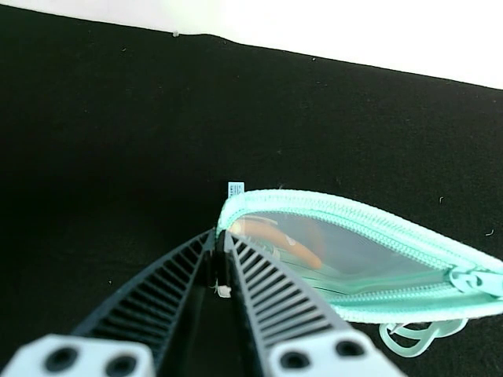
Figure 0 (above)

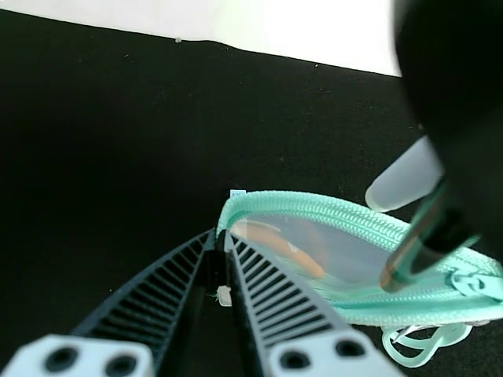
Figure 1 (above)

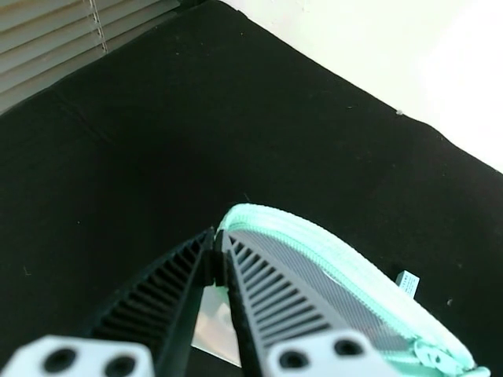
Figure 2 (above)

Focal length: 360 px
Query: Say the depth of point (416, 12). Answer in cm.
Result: 37.1 centimeters.
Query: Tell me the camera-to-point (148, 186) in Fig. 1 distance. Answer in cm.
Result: 29.4 centimeters.
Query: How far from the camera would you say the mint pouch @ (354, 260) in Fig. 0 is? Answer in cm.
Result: 17.6 centimeters.
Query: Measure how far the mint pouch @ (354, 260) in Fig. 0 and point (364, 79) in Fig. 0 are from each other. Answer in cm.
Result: 22.5 centimeters.
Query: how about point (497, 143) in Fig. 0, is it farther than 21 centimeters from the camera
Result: Yes.
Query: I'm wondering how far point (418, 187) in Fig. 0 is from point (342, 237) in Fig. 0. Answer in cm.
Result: 18.6 centimeters.
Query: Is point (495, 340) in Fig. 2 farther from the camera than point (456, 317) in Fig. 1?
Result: Yes.
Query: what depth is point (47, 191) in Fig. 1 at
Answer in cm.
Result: 28.6 centimeters.
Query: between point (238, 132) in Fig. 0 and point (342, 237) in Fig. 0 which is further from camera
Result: Point (238, 132) in Fig. 0.
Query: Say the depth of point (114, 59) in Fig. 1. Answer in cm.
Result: 31.8 centimeters.
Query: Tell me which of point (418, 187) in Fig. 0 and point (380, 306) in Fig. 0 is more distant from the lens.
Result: Point (418, 187) in Fig. 0.
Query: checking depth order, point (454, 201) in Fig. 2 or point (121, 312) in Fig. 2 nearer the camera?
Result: Point (121, 312) in Fig. 2.
